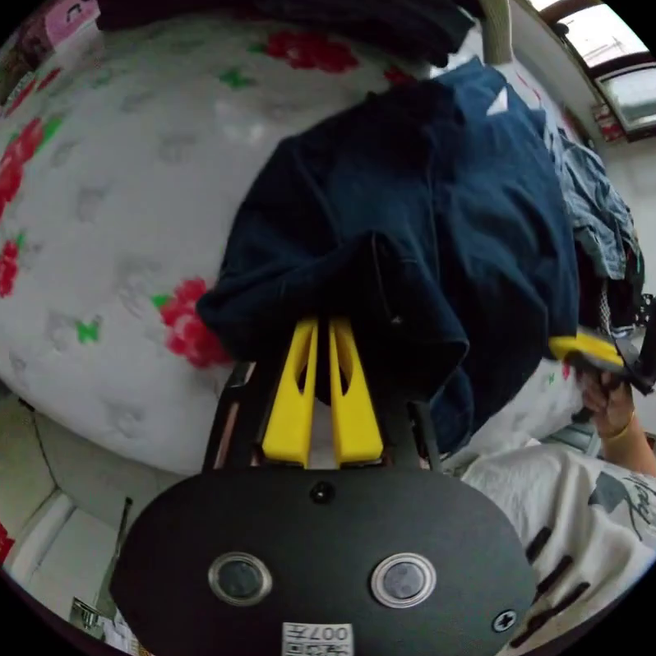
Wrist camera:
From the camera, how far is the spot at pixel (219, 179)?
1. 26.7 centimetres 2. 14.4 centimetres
2
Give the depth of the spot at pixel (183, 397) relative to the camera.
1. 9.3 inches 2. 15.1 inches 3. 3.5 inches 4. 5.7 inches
4
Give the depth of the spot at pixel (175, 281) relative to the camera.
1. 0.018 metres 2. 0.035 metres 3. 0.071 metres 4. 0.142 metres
4
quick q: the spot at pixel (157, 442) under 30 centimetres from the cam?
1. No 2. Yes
2
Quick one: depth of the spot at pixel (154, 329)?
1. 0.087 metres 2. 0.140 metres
2
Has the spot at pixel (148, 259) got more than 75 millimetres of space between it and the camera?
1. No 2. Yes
2
